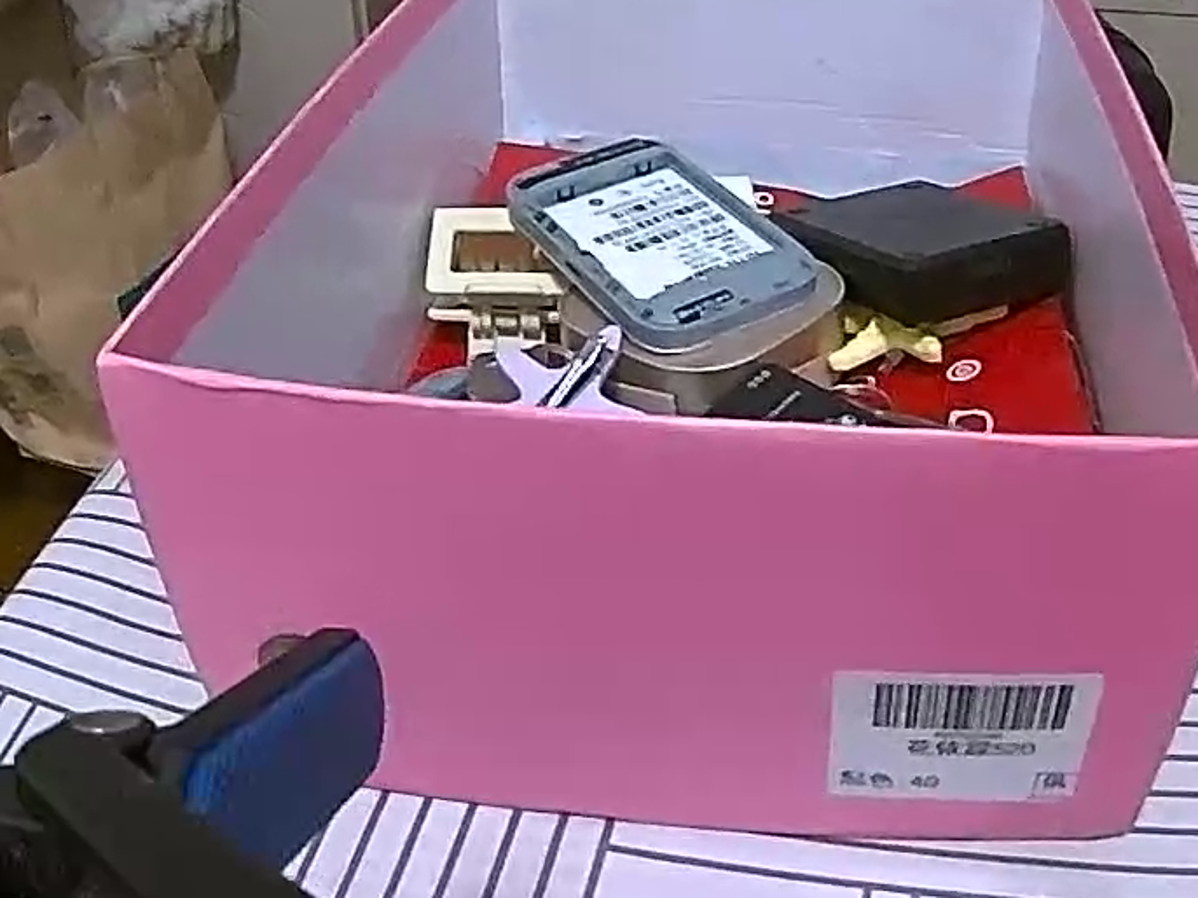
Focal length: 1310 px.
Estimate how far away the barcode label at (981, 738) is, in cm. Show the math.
Real size ~ 5.1 cm
Endpoints: (829, 737), (1091, 739)
Apparent size = sqrt((1091 - 829)**2 + (739 - 737)**2) = 262 px
Distance from the camera = focal length * real size / apparent size = 1310 * 5.1 / 262 = 25.5 cm
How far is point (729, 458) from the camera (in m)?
0.21
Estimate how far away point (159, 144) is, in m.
1.11
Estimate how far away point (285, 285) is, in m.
0.30
